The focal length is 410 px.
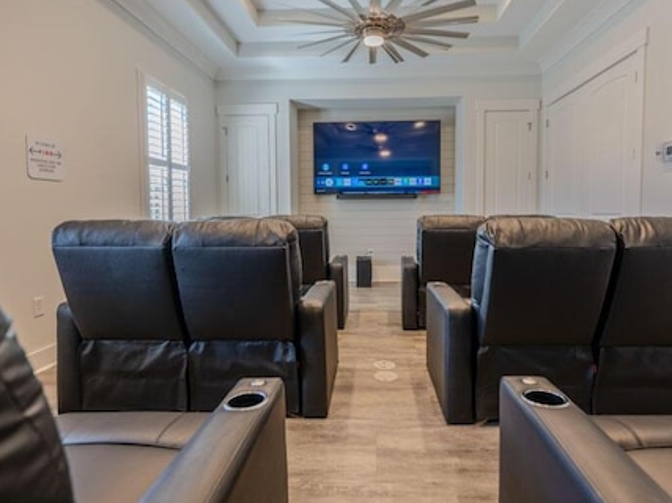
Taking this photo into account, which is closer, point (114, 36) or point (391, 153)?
point (114, 36)

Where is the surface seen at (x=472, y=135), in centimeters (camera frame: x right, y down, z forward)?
(197, -166, 565)

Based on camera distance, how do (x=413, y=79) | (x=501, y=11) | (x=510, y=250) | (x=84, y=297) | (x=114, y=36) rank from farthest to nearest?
(x=413, y=79), (x=501, y=11), (x=114, y=36), (x=84, y=297), (x=510, y=250)

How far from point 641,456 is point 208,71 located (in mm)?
6022

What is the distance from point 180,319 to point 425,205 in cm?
521

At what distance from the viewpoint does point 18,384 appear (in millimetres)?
443

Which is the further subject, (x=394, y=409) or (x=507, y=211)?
(x=507, y=211)

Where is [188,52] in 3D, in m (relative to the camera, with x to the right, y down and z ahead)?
(-1.77, -2.41, 4.92)

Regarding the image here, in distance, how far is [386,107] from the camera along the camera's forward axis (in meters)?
6.32

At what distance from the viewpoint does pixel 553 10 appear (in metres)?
3.92

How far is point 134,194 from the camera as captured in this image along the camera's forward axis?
401 cm

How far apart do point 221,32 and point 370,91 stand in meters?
2.14

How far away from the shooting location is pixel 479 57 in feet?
17.0

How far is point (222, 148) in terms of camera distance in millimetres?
6053

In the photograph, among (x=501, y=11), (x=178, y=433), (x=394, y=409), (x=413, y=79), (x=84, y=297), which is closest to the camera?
(x=178, y=433)

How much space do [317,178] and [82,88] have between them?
3684 millimetres

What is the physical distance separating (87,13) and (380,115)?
4231 millimetres

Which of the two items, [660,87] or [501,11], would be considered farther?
[501,11]

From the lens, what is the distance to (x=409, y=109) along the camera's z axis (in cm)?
638

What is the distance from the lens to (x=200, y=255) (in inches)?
68.7

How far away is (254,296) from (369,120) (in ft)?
17.3

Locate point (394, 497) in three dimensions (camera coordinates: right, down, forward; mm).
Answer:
(225, 922, 1577)

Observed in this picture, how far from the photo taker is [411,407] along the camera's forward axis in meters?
2.23
